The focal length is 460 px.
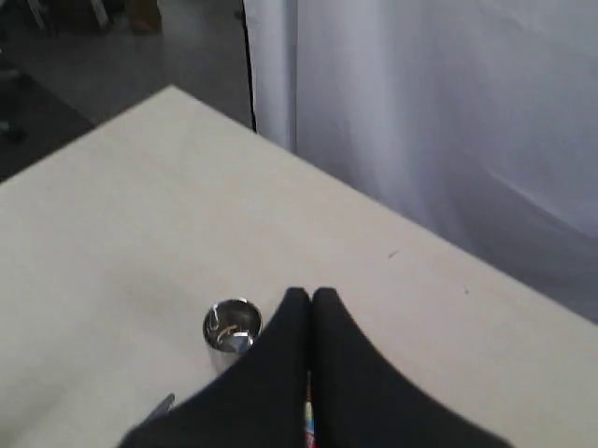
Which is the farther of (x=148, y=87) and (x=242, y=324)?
(x=148, y=87)

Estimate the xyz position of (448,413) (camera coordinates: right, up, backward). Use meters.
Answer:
(0.021, -0.029, -0.065)

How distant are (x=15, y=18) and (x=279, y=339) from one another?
3.400m

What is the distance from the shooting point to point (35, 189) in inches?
30.45

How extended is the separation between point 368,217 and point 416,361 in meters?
0.239

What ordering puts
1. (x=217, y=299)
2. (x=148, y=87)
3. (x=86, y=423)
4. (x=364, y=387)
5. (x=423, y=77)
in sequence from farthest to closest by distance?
(x=148, y=87), (x=423, y=77), (x=217, y=299), (x=86, y=423), (x=364, y=387)

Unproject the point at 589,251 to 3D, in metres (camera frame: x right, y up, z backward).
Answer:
(0.500, -0.077, -0.799)

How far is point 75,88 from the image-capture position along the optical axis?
92.46 inches

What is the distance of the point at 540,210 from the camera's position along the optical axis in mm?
819

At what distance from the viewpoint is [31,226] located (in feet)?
2.364

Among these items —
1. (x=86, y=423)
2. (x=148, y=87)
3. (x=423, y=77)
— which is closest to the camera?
(x=86, y=423)

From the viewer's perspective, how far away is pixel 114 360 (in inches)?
22.82

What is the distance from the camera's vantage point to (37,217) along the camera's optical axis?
733mm

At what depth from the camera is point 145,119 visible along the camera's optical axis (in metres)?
0.901

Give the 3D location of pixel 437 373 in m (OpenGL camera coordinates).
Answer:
(0.171, -0.205, -0.569)

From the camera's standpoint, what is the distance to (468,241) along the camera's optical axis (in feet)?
3.150

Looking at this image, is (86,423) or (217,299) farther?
(217,299)

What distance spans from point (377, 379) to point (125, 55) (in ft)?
9.118

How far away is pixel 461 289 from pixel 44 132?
2014 millimetres

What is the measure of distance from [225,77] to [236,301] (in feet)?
6.754

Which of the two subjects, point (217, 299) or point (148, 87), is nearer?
point (217, 299)

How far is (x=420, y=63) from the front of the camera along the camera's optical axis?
80.8cm

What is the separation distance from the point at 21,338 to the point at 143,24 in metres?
2.468
